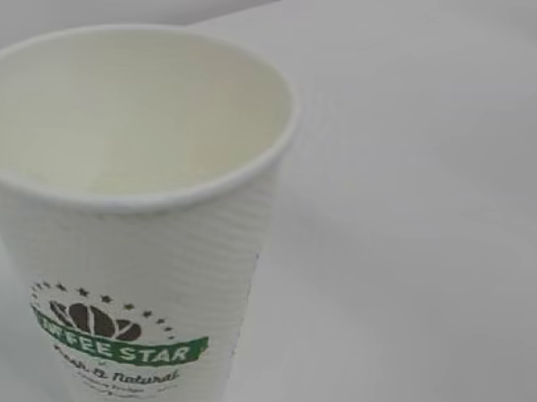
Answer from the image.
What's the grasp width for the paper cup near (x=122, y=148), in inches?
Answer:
3 inches
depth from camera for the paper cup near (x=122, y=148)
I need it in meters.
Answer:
0.21 meters
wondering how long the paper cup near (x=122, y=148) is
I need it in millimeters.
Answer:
105 millimeters
